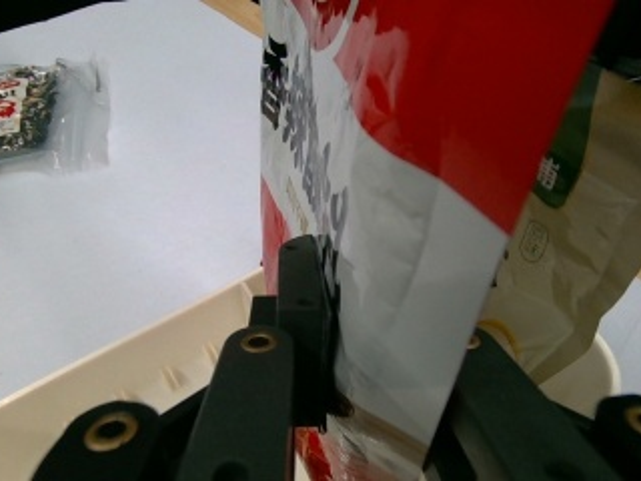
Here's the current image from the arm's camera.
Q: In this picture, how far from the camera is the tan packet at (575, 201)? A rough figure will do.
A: approx. 14 cm
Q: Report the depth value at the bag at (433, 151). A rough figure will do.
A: approx. 5 cm
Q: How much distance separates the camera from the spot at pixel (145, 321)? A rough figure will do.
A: approx. 27 cm
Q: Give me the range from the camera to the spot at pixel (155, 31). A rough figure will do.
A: approx. 52 cm
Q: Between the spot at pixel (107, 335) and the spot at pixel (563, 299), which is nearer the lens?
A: the spot at pixel (563, 299)
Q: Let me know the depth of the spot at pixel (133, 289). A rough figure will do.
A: approx. 28 cm
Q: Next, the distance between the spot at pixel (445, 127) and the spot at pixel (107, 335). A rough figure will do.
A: approx. 27 cm
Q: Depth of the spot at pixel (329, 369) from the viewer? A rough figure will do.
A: approx. 8 cm
